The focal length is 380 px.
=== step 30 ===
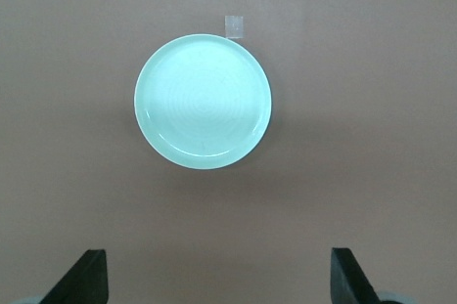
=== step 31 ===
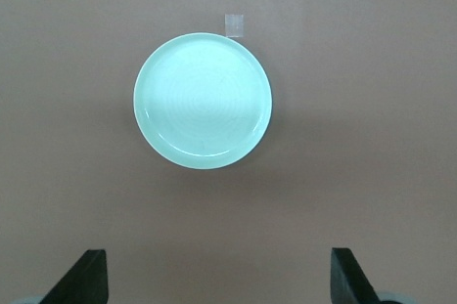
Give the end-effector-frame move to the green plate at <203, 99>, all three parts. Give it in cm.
5 cm left, then 5 cm up, then 37 cm forward
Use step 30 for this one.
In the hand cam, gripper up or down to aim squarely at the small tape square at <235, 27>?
up
